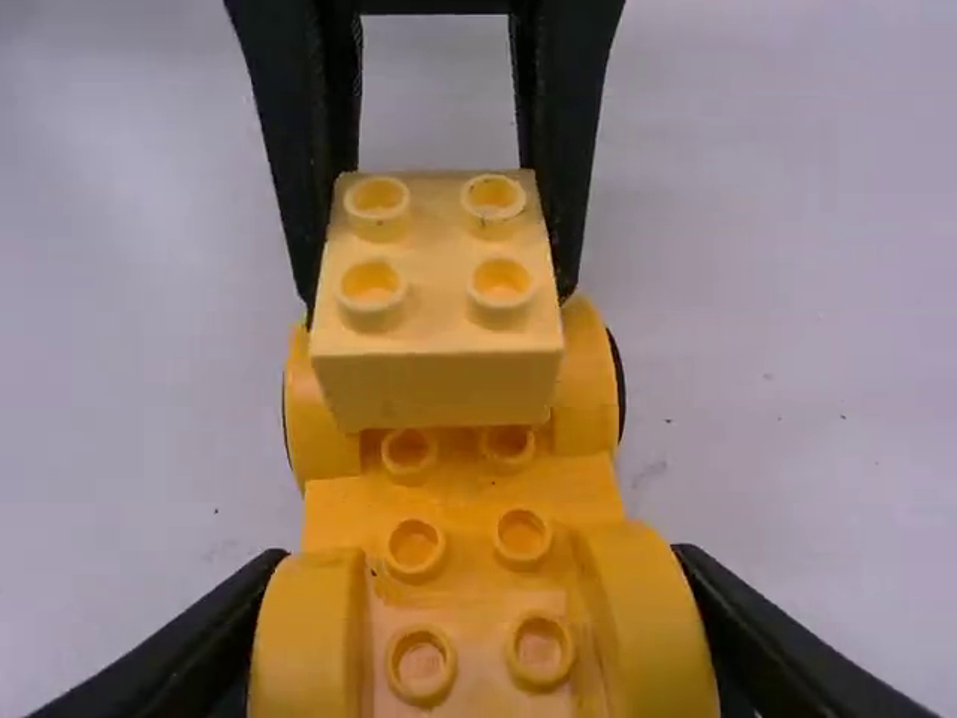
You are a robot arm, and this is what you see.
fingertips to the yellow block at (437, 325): 2 inches
